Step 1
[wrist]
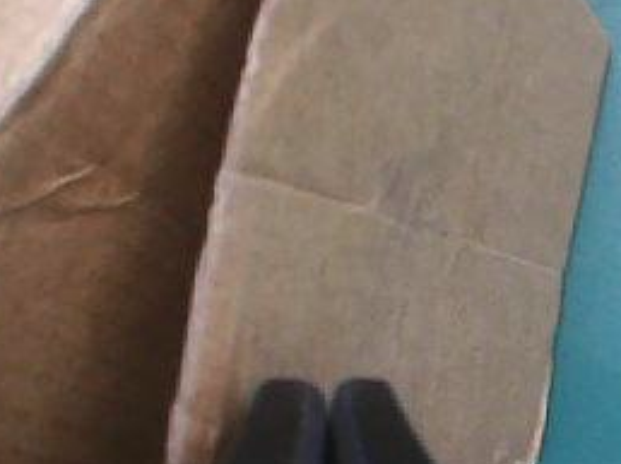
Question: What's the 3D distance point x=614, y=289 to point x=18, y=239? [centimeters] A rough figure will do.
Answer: 20 cm

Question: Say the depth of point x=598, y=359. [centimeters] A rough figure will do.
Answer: 28 cm

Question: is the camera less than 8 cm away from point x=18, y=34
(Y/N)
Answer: N

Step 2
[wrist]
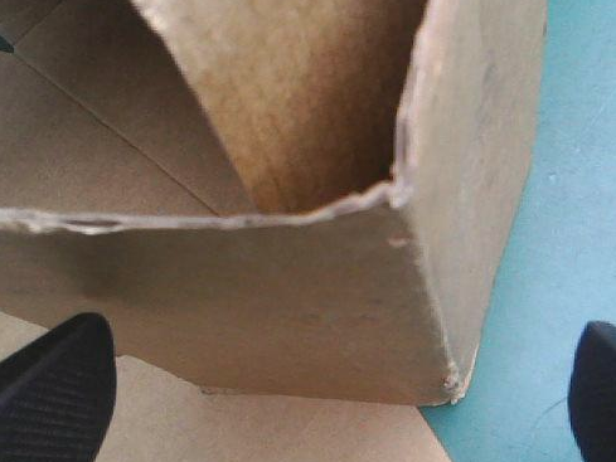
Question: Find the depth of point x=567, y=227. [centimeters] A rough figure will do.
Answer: 25 cm

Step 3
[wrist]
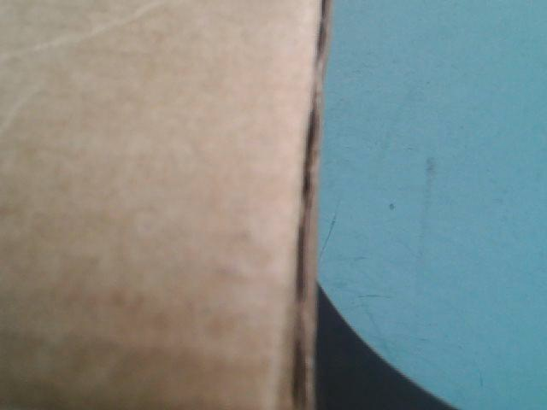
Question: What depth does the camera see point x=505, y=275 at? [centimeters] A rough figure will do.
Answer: 25 cm

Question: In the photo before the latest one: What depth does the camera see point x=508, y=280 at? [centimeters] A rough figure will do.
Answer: 24 cm

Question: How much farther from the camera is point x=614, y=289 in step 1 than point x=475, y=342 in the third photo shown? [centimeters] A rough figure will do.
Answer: 5 cm

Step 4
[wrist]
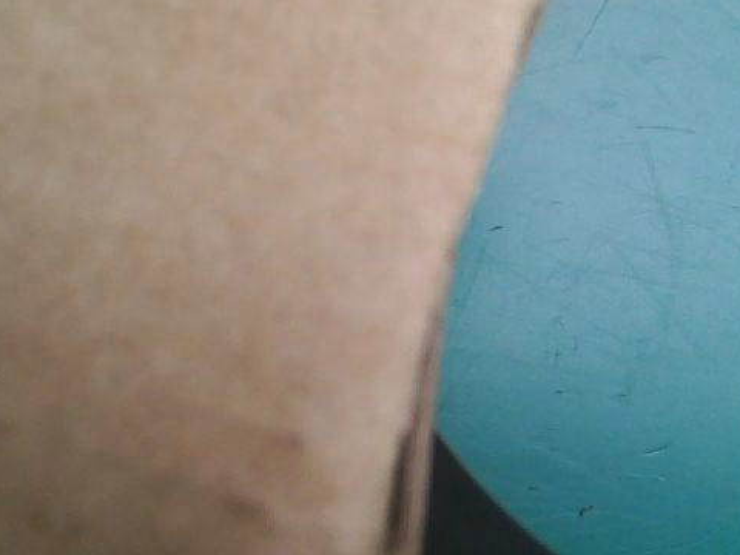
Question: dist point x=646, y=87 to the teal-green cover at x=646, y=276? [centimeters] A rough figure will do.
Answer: 6 cm

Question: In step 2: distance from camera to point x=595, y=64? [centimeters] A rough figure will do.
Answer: 27 cm

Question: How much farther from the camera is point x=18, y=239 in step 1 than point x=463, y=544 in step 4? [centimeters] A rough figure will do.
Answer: 4 cm

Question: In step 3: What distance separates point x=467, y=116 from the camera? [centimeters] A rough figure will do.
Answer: 28 cm

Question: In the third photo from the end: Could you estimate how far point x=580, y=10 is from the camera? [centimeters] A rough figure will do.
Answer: 28 cm

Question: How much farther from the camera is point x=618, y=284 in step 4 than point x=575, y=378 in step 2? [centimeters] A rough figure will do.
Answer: 12 cm

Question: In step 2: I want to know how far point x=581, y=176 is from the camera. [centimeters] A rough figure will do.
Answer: 25 cm

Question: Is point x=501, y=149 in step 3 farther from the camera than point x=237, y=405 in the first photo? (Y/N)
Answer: Y

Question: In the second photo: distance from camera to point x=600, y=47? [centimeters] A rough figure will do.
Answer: 27 cm

